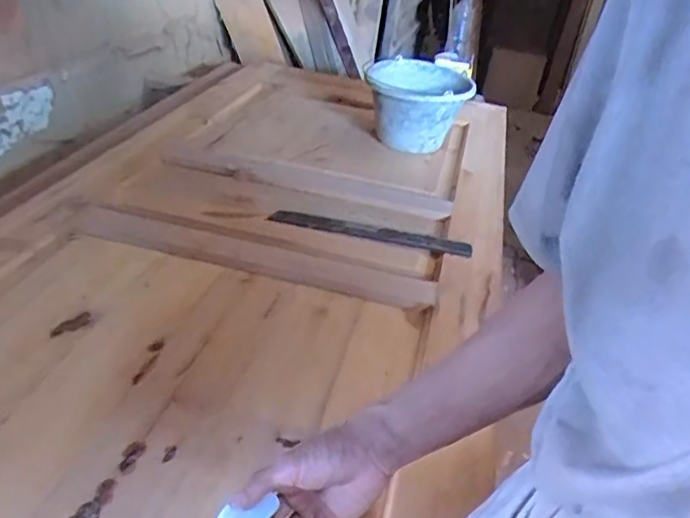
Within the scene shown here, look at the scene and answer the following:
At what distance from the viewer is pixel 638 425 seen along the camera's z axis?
306 mm

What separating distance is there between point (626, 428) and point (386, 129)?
3.892ft

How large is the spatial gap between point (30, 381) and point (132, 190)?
1.701ft

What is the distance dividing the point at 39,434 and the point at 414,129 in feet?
3.331

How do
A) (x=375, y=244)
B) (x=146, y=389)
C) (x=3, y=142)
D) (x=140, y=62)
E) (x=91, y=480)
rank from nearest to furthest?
(x=91, y=480) < (x=146, y=389) < (x=375, y=244) < (x=3, y=142) < (x=140, y=62)

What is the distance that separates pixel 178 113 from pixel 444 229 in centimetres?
81.5

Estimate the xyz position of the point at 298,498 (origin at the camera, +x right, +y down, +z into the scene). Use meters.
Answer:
(-0.040, 0.206, 0.497)

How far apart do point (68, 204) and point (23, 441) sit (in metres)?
0.564

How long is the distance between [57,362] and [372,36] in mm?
2237

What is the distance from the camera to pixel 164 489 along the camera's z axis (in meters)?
0.583

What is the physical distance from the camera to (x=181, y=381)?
0.703 m

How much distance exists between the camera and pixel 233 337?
784 mm

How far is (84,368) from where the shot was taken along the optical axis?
2.320ft

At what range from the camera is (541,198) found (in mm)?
411

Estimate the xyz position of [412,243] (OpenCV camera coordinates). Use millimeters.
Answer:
(122, -29, 1046)

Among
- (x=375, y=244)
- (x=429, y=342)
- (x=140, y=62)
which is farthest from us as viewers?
(x=140, y=62)

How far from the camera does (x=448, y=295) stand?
918 millimetres

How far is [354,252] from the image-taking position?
101.6 cm

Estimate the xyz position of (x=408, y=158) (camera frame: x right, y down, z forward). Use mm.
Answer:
(157, -247, 1415)

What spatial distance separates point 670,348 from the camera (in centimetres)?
28.4

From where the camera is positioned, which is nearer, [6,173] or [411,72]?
[6,173]

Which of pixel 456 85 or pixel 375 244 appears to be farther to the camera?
pixel 456 85
